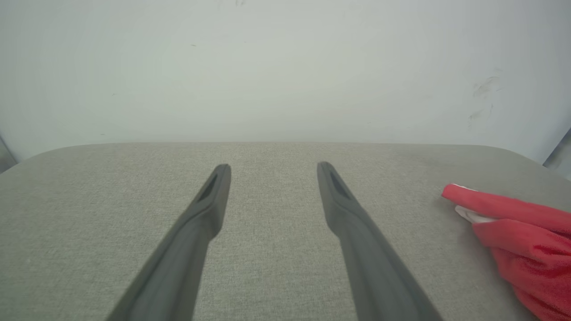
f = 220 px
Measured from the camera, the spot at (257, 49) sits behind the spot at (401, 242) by 27.2 centimetres.
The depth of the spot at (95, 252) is 20.9 centimetres.
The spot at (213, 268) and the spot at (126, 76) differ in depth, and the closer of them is the spot at (213, 268).
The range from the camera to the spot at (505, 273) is 20.2 centimetres.
